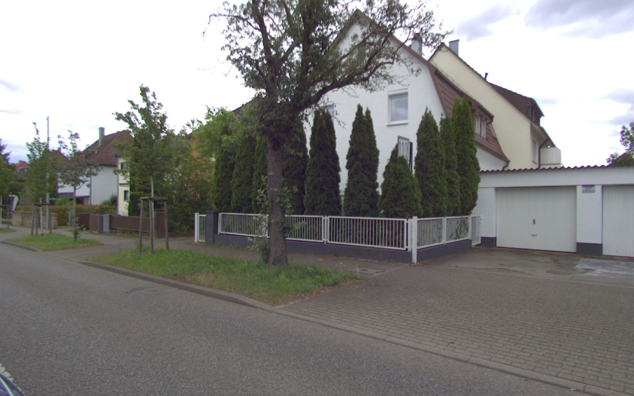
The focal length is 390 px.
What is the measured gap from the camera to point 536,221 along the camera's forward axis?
13.0m

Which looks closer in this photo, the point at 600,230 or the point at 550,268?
the point at 550,268

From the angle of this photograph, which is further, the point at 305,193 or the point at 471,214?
the point at 471,214

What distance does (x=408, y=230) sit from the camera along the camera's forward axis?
9.49 meters

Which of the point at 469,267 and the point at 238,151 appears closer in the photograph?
the point at 469,267

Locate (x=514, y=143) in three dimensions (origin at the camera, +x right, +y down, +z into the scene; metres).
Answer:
(11.73, -3.15, 22.99)

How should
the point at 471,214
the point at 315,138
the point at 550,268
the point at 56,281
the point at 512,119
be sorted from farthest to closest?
1. the point at 512,119
2. the point at 471,214
3. the point at 315,138
4. the point at 550,268
5. the point at 56,281

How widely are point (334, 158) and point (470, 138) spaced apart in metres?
4.46

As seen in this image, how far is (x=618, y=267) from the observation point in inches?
391

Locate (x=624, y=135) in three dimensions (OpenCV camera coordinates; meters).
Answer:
(32.10, -6.33, 40.52)

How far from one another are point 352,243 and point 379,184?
1809mm

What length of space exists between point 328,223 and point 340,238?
1.81 feet

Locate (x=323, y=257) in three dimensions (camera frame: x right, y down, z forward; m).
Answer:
(0.18, 1.61, 10.70)

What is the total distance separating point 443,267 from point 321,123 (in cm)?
538

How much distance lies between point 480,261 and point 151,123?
10.1m

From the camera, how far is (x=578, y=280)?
7.17 m

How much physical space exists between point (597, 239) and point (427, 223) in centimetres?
582

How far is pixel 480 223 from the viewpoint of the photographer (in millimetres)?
13925

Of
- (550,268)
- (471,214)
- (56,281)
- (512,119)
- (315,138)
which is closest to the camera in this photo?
(56,281)

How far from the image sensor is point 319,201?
1138cm

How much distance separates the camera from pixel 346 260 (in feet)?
32.8

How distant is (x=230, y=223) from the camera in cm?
1446

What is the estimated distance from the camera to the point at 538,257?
11.1 m
